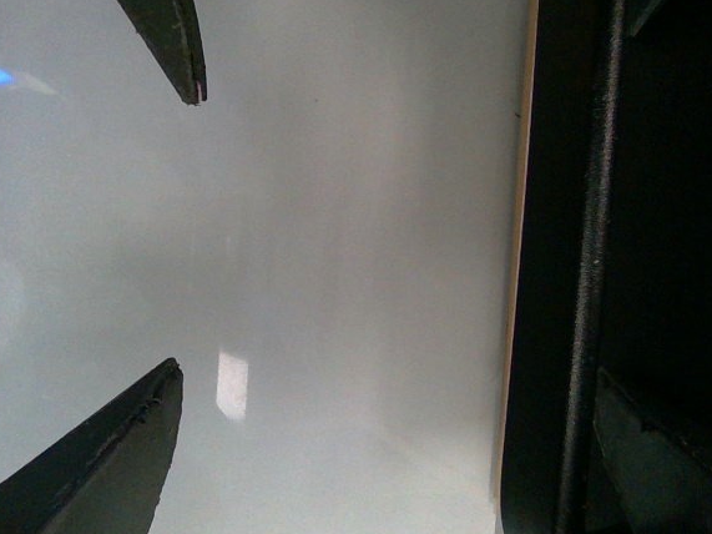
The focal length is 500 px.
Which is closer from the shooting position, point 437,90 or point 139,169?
point 139,169

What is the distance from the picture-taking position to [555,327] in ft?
0.290

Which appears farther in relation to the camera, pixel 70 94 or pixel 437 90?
pixel 437 90

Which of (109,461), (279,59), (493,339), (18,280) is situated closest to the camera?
(109,461)

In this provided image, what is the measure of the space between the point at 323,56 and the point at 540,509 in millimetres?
205

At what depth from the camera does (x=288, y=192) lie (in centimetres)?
22.5

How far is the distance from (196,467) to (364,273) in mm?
116

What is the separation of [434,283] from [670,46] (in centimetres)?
18.7

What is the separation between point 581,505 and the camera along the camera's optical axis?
0.083m

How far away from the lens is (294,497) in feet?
0.772

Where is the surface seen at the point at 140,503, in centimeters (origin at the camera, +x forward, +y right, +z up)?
(8.3, -3.7, -4.0)

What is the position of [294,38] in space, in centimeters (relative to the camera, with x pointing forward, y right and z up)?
(22.2, -2.7, 10.3)

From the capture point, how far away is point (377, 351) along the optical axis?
0.832 feet

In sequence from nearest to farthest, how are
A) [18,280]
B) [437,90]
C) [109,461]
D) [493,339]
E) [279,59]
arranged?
[109,461] < [18,280] < [279,59] < [437,90] < [493,339]

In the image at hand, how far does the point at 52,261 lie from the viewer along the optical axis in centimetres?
18.0

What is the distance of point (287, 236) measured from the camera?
0.226 meters

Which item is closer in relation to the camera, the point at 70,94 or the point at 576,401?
the point at 576,401

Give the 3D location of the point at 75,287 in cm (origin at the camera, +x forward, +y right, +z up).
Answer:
(18.4, -10.6, -0.8)

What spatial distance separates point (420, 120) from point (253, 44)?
93 mm

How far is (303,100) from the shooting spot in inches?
8.90

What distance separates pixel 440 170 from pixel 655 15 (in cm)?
18.0

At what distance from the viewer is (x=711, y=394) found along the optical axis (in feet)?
0.278
